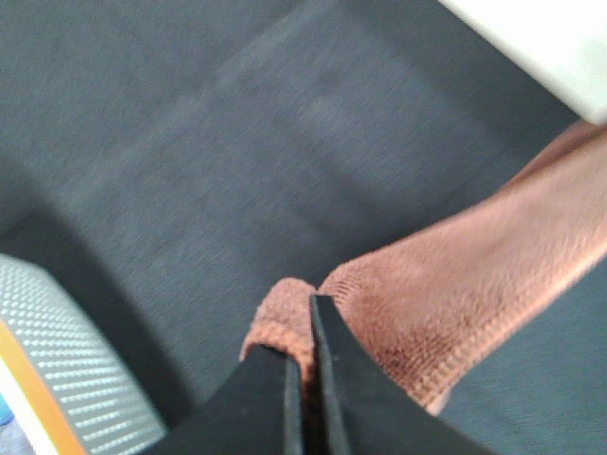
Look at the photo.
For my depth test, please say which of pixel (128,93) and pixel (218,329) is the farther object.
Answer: pixel (128,93)
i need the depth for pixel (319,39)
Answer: 0.474 m
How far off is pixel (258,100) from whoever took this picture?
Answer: 0.461 m
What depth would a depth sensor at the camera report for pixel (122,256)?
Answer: 0.431 m
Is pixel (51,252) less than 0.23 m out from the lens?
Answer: no
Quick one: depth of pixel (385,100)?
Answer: 0.451 m
